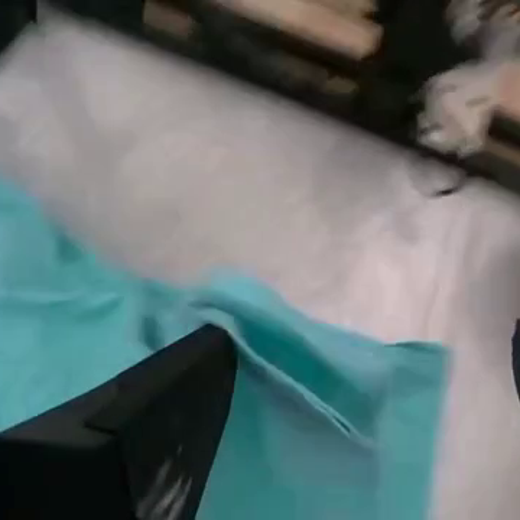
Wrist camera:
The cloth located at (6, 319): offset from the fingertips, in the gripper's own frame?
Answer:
Left: 21.8 centimetres, down: 8.4 centimetres, forward: 16.9 centimetres
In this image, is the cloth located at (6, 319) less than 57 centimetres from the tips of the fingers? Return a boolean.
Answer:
True
